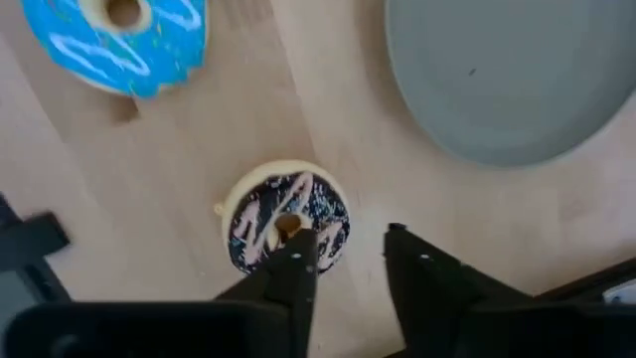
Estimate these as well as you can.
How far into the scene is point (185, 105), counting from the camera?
8.0 in.
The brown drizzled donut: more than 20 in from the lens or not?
No.
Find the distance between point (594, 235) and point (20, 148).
18.4 in.
